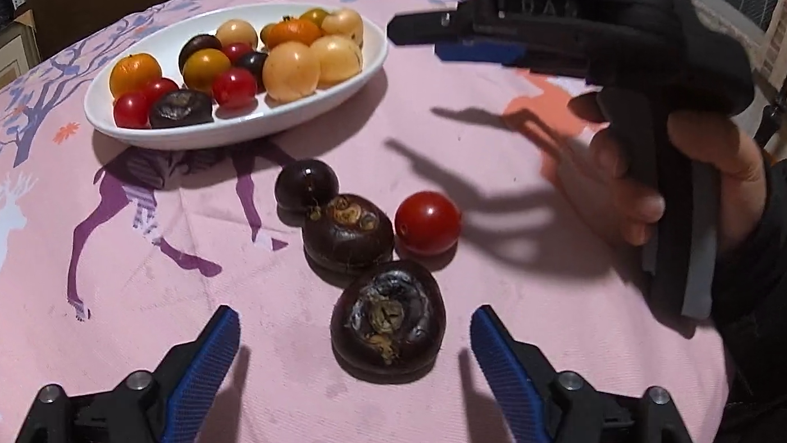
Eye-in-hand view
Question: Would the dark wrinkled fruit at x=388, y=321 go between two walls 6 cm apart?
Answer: Yes.

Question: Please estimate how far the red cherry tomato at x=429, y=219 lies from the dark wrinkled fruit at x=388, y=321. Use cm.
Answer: roughly 4.9 cm

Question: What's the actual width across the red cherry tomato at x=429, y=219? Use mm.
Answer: Close to 30 mm.

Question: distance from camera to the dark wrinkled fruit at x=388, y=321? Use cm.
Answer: Its depth is about 12.0 cm.

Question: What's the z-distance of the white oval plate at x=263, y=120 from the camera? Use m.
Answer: I'd say 0.176 m.

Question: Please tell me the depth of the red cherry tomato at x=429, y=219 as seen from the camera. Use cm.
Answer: The camera is 14.6 cm from the red cherry tomato at x=429, y=219.

